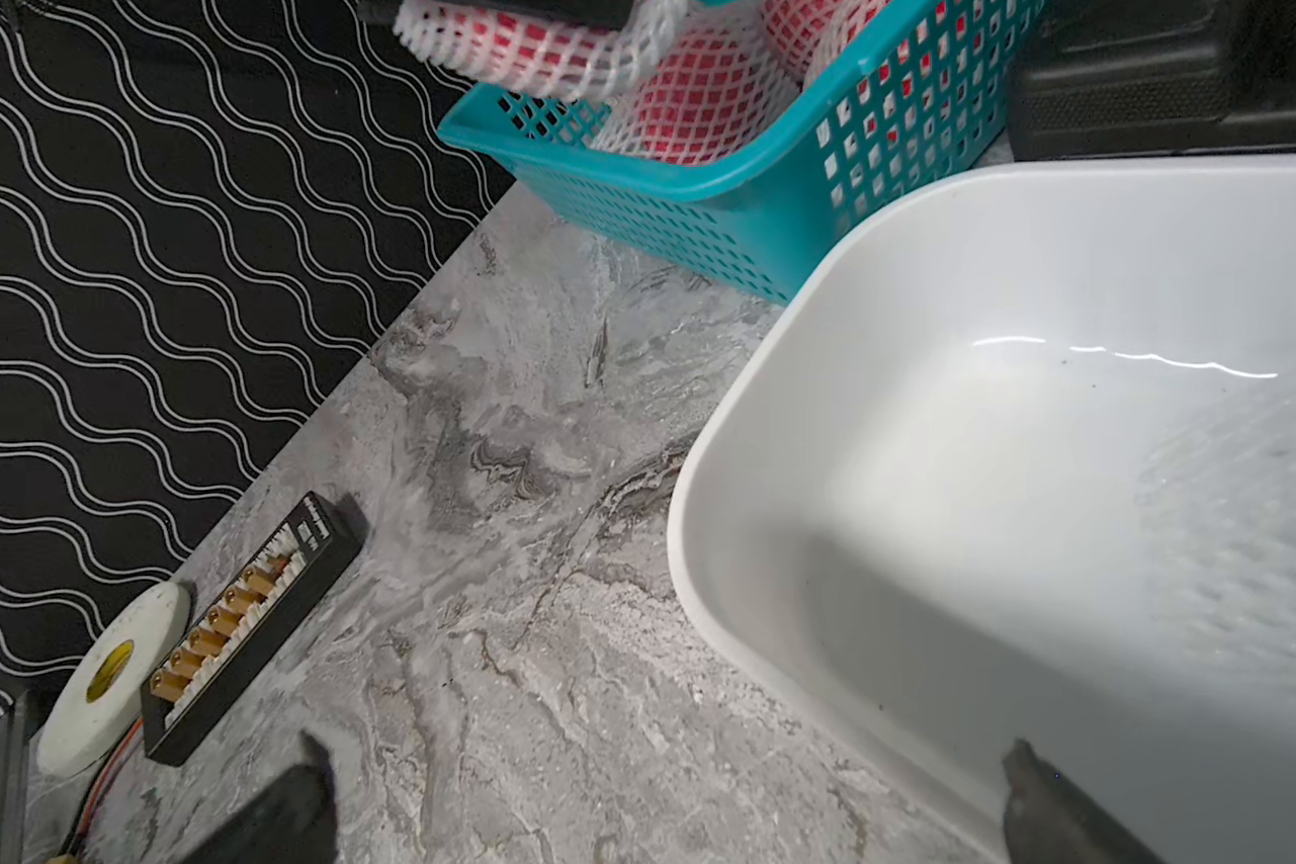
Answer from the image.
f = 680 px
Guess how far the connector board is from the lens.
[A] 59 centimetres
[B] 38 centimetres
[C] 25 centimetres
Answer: B
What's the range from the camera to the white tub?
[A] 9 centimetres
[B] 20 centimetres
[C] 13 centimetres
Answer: B
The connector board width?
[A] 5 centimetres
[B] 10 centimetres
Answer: A
